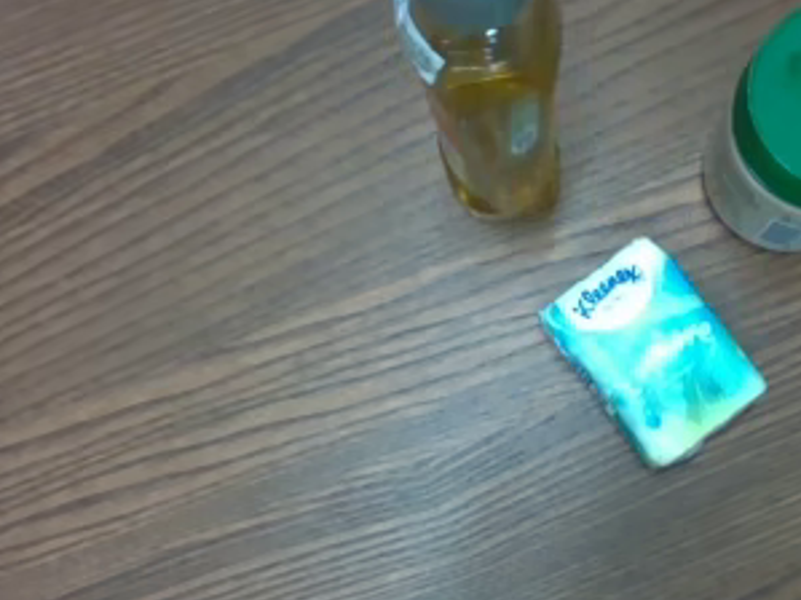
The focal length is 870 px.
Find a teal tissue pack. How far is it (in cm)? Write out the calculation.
Position in the image: (638, 333)
Edges: (593, 274), (712, 429)
Size in the image = √((712 - 593)² + (429 - 274)²) = 195 px
Real size ≈ 7.2 cm
Depth = focal length · real size / size in the image = 870 · 7.2 / 195 = 32.1 cm
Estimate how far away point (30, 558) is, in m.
0.352
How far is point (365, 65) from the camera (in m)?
0.368
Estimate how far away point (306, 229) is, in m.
0.361
